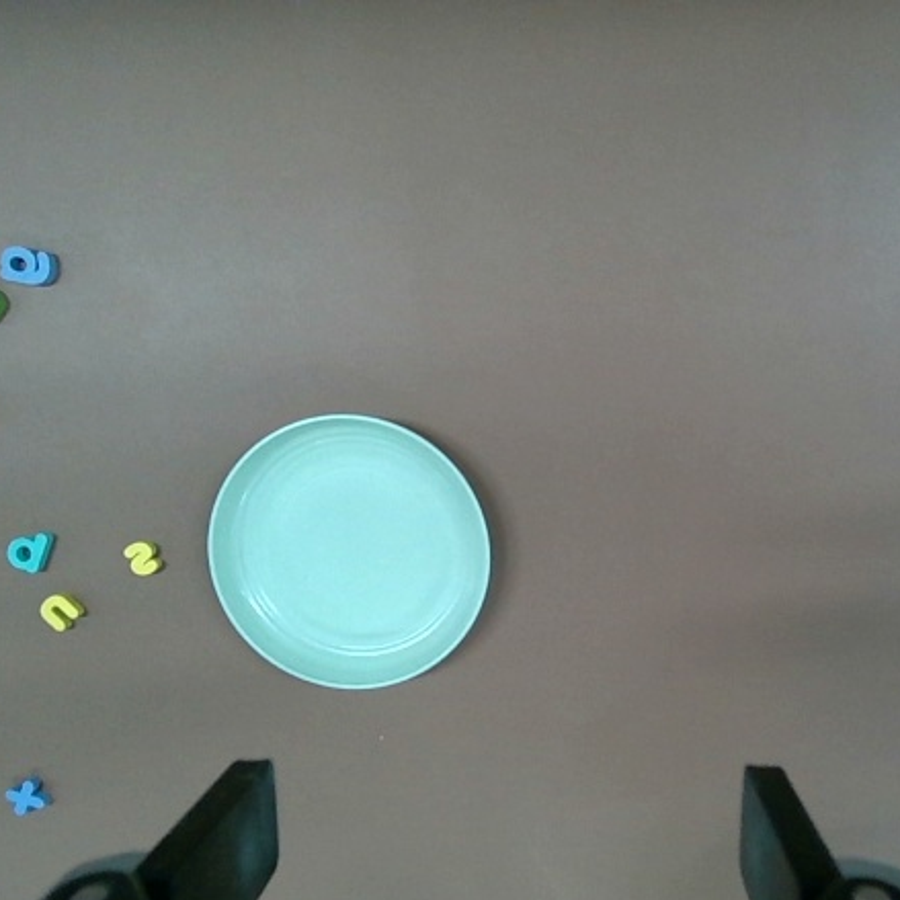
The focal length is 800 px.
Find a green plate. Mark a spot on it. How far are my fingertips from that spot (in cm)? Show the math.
Where the fingertips would meet: pixel (516, 784), depth: about 16.4 cm
Green plate: pixel (351, 552), depth: about 57.9 cm
Forward = object depth - fingertip depth = 57.9 - 16.4 = 41.5 cm
Right of the fingertips: about -14.8 cm
Down from the fingertips: about -1.8 cm
Distance = sqrt(forward^2 + right^2 + down^2) = sqrt(41.5^2 + (-14.8)^2 + (-1.8)^2) = 44.1 cm
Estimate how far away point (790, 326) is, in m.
0.557
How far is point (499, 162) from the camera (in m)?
0.537
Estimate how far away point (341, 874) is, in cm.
63.0
